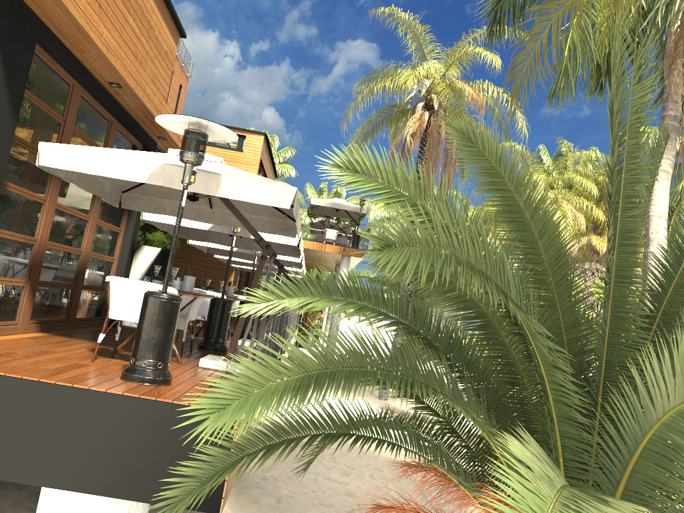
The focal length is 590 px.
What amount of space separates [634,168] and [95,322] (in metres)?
7.65

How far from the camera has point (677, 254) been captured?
3.76m

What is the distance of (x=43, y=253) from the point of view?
6545mm

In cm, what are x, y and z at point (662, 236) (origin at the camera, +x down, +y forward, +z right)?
(-16, 1028, 556)

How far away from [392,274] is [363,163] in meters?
1.85

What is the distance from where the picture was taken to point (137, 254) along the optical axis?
10587mm

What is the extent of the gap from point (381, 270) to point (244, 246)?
5908 millimetres

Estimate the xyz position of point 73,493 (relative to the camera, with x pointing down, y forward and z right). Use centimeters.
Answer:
(177, 423, -192)

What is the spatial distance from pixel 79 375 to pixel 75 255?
3319 millimetres

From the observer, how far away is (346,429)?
3.69 meters

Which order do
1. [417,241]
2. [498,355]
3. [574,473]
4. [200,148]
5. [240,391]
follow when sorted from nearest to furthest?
[417,241] → [240,391] → [574,473] → [498,355] → [200,148]

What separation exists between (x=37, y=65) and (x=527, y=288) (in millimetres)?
5011

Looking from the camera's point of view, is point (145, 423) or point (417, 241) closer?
point (417, 241)

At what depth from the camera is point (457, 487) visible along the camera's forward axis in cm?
447

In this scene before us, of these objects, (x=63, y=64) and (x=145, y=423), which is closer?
(x=145, y=423)

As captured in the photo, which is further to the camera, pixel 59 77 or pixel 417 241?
pixel 59 77

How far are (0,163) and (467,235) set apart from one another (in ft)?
14.1

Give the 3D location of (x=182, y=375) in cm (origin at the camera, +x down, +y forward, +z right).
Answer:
(119, 541, -146)

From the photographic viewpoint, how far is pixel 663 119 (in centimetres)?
1084

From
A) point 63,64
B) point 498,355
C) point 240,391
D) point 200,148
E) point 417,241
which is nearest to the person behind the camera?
point 417,241

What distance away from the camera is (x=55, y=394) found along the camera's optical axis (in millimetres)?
4144

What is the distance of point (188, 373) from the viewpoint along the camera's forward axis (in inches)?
220

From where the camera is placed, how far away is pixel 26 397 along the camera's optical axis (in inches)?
163
